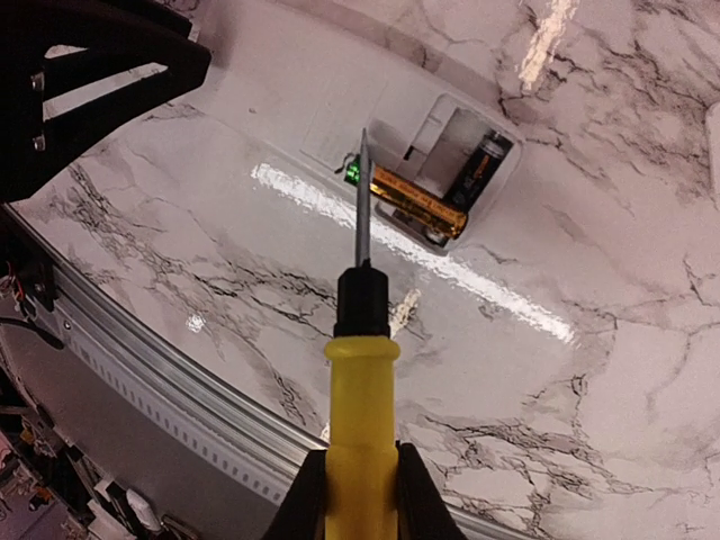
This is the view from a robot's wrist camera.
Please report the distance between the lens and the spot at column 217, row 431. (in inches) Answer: Close to 10.9 in.
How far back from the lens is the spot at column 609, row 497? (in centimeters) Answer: Roughly 17.3 cm from the viewpoint.
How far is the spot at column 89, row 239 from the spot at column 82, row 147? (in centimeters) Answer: Roughly 17.5 cm in a straight line.
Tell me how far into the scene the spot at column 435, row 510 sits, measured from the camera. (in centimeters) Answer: Maybe 6.3 cm.
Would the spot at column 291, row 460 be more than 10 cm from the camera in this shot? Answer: Yes.
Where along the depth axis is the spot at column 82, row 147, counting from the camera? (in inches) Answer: Maybe 4.0 in.
